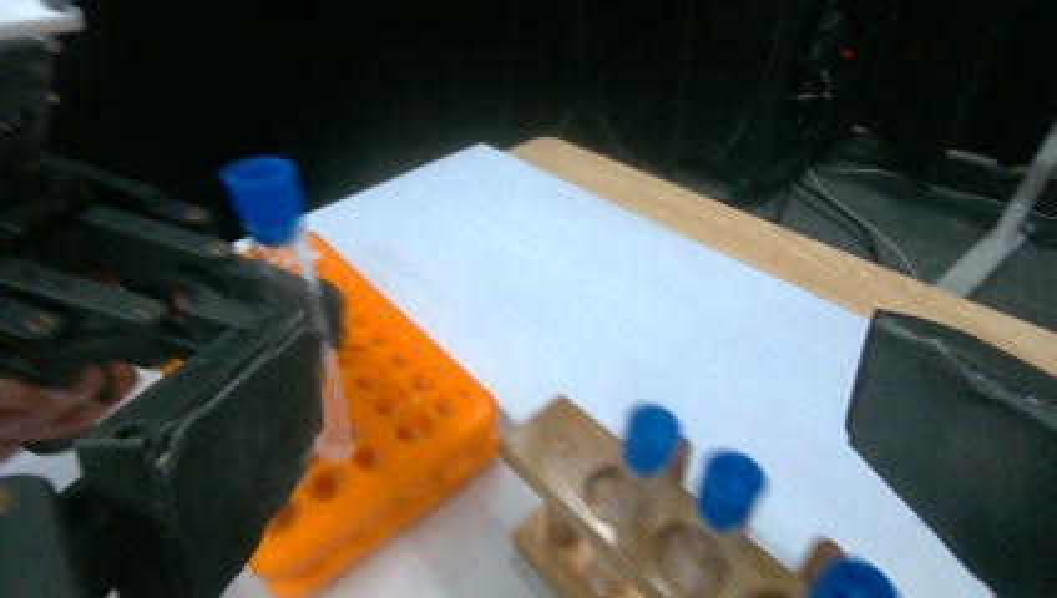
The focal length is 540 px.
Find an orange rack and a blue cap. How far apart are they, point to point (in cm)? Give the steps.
Orange rack: at (425, 414), depth ≈ 26.4 cm
Blue cap: at (263, 183), depth ≈ 13.4 cm
Offset in the image plane ≈ 8.7 cm
Depth offset = 26.4 - 13.4 = 13.0 cm
Total distance = sqrt(offset in the image plane^2 + depth offset^2) = sqrt(8.7^2 + 13.0^2) = 15.6 cm
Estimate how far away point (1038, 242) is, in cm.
143.1
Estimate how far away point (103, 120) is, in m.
0.78
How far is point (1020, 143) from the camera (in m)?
1.70
